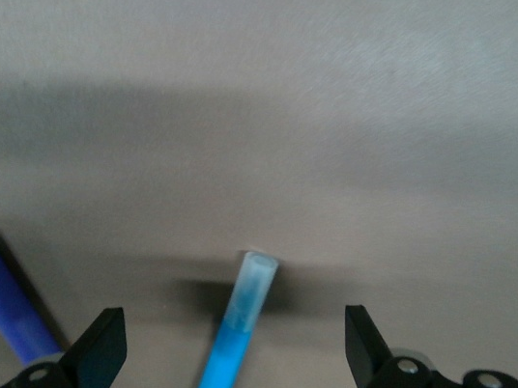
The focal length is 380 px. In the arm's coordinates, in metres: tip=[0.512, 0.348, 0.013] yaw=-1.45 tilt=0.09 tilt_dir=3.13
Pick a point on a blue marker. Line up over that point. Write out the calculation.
Blue marker: pixel (235, 331)
Where the gripper would land: (236, 306)
Offset right in the picture ≈ 0.000 m
Offset up in the picture ≈ -0.012 m
Picture right, in the arm's axes = (cos(yaw), sin(yaw)) = (cos(-1.45), sin(-1.45)) = (0.121, -0.993)
Picture up, in the arm's axes = (-sin(yaw), cos(yaw)) = (0.993, 0.121)
Move = offset right × picture right + offset up × picture up = 0.000 × (0.121, -0.993) + (-0.012) × (0.993, 0.121) = (-0.012, -0.001) m
New position = tip + move = (0.512, 0.348) + (-0.012, -0.001) = (0.500, 0.347) m
Distance to move = √((-0.012)² + (-0.001)²) = 0.012 m
Lined up to begin with (within 0.02 m)? 0.012 < 0.02, so yes
